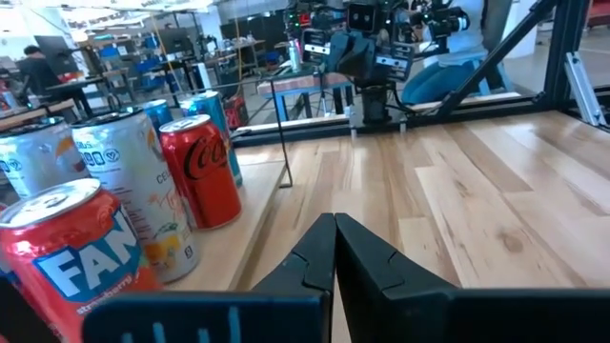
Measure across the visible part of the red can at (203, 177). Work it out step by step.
Real span: about 12.4 cm
Endpoints: (183, 118), (219, 225)
Span in the image = sqrt((219 - 183)^2 + (225 - 118)^2) = 113 px
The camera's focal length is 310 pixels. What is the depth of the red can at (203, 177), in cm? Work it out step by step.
Distance = focal length * real span / span in the image = 310 * 12.4 / 113 = 34.0 cm
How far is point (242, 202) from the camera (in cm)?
40.9
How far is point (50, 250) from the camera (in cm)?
17.0
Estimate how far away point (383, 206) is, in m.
0.43
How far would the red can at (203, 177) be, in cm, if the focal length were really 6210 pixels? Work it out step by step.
Distance = focal length * real span / span in the image = 6210 * 12.4 / 113 = 681.5 cm
